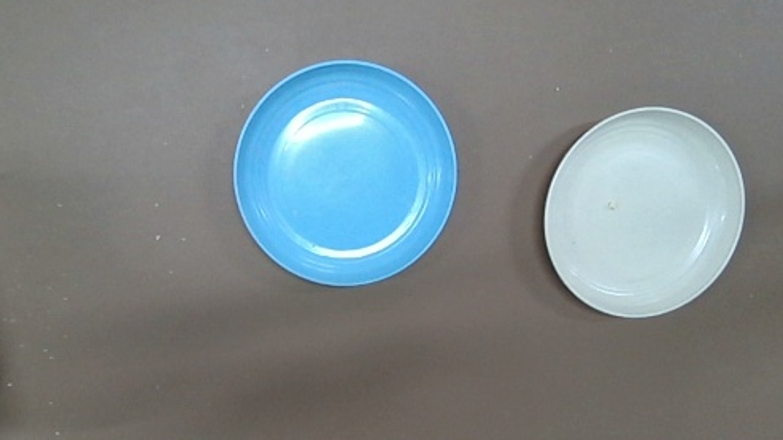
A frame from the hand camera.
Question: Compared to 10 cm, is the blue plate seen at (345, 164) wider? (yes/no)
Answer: Yes

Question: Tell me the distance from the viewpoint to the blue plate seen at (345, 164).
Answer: 559 mm

